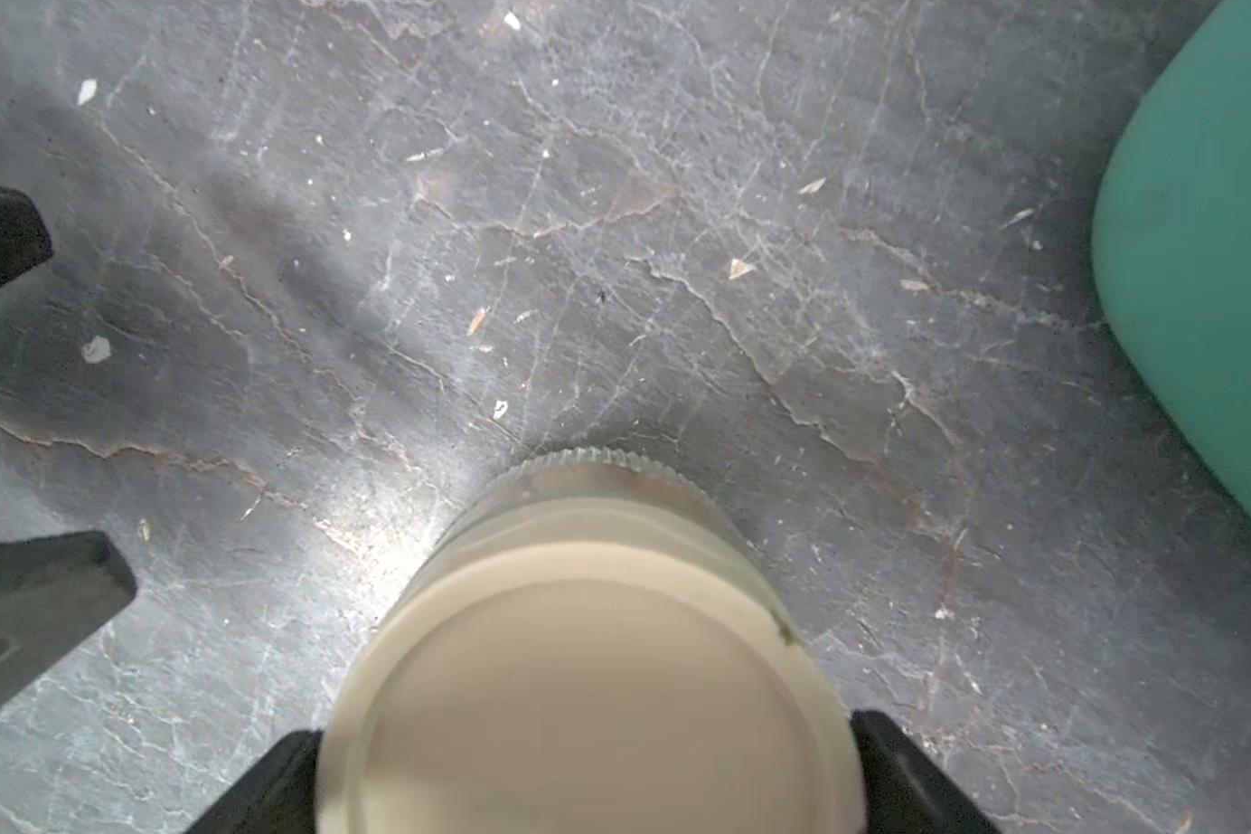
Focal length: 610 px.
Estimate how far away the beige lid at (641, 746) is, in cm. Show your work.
Real size ≈ 7.1 cm
Endpoints: (324, 746), (851, 746)
Size in the image = 851 - 324 = 527 px
Depth = focal length × real size / size in the image = 610 × 7.1 / 527 = 8.2 cm
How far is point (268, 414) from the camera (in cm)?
15.9
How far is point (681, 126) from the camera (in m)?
0.15
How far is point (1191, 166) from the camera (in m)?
0.11
